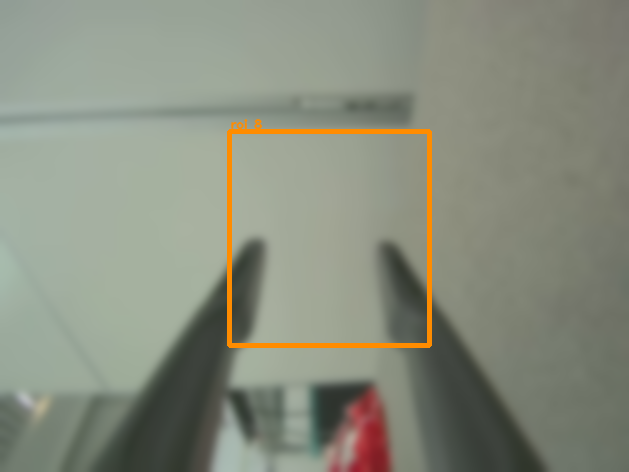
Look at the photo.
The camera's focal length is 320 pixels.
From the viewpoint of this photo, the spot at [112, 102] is 25 inches away.
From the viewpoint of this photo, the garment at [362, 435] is 21 inches away.
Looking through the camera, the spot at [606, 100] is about 4 inches away.
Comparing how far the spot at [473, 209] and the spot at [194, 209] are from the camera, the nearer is the spot at [473, 209].
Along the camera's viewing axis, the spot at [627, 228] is 4 inches out.
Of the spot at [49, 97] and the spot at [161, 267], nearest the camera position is the spot at [49, 97].
